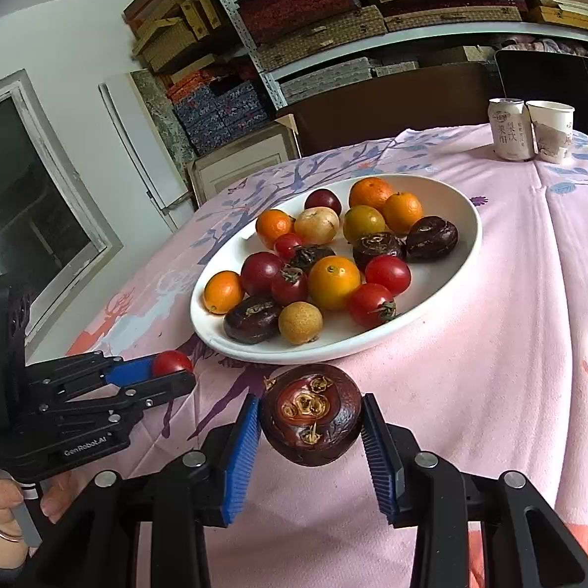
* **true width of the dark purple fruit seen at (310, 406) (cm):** 3.8
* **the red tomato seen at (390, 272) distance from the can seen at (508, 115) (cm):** 33.7
